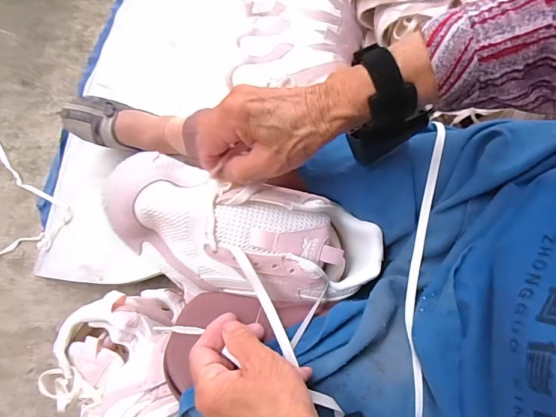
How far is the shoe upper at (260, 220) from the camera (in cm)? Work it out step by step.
Endpoints: (102, 200), (379, 273)
Physical span ≈ 26.6 cm
Apparent span = √((379 - 102)² + (273 - 200)²) = 286 px
Focal length ≈ 380 px
Distance from the camera = focal length × physical span / apparent span = 380 × 26.6 / 286 = 35.3 cm
